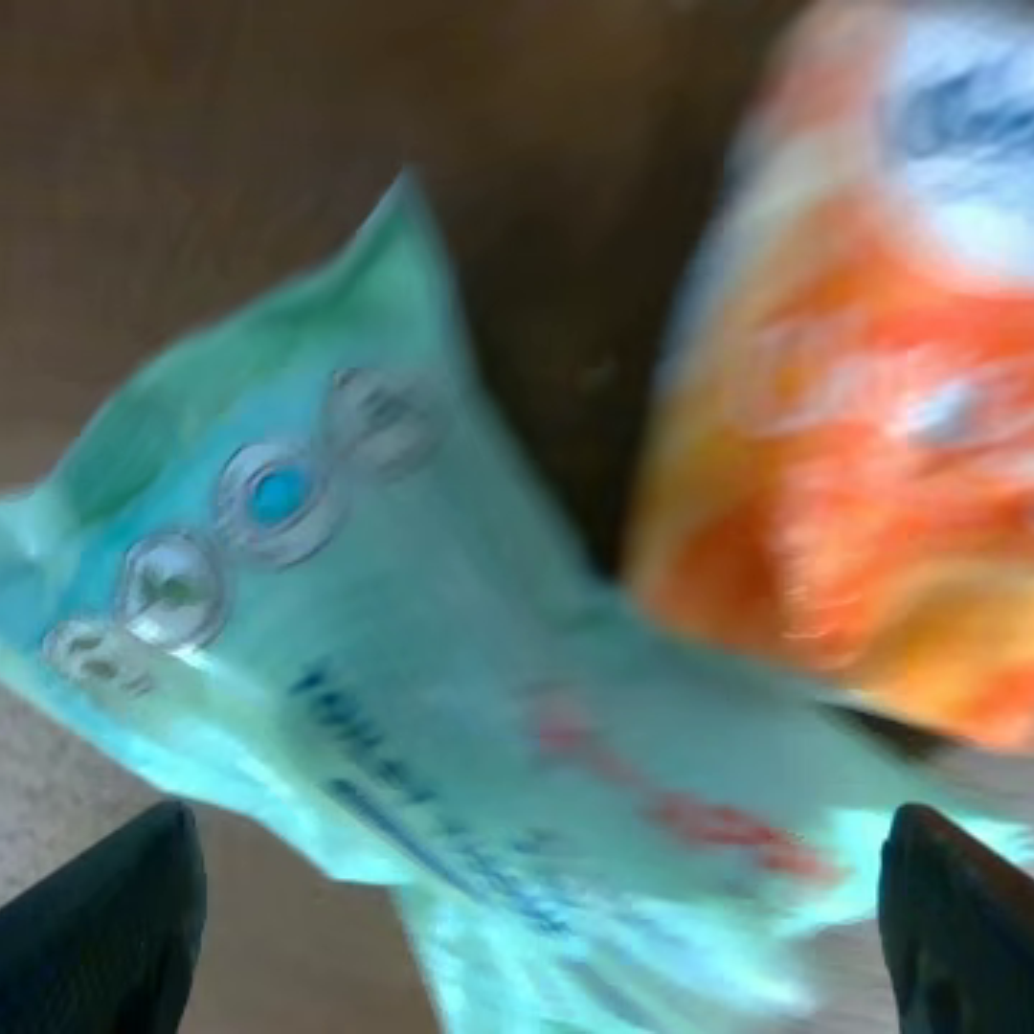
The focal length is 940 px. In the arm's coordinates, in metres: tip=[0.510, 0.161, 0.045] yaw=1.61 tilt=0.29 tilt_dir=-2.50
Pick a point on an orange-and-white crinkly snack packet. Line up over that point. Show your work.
Orange-and-white crinkly snack packet: pixel (1021, 231)
Going straight down, the gripper lands at: (563, 749)
Offset right in the picture ≈ 0.047 m
Offset up in the picture ≈ 0.062 m
Picture right, in the arm's axes = (cos(yaw), sin(yaw)) = (cos(1.61), sin(1.61)) = (-0.039, 0.999)
Picture up, in the arm's axes = (-sin(yaw), cos(yaw)) = (-0.999, -0.039)
Move = offset right × picture right + offset up × picture up = 0.047 × (-0.039, 0.999) + 0.062 × (-0.999, -0.039) = (-0.064, 0.045) m
Target = tip + move = (0.510, 0.161) + (-0.064, 0.045) = (0.446, 0.206) m
Distance to move = √((-0.064)² + 0.045²) = 0.078 m
Lined up before moving (within 0.02 m)? 0.078 ≥ 0.02, so no
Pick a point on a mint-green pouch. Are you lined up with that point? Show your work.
Mint-green pouch: pixel (288, 598)
Going straight down, the gripper lands at: (563, 749)
Offset right in the picture ≈ -0.033 m
Offset up in the picture ≈ 0.019 m
Picture right, in the arm's axes = (cos(yaw), sin(yaw)) = (cos(1.61), sin(1.61)) = (-0.039, 0.999)
Picture up, in the arm's axes = (-sin(yaw), cos(yaw)) = (-0.999, -0.039)
Move = offset right × picture right + offset up × picture up = -0.033 × (-0.039, 0.999) + 0.019 × (-0.999, -0.039) = (-0.018, -0.034) m
Target = tip + move = (0.510, 0.161) + (-0.018, -0.034) = (0.492, 0.127) m
Distance to move = √((-0.018)² + (-0.034)²) = 0.038 m
Lined up (within 0.02 m)? 0.038 ≥ 0.02, so no
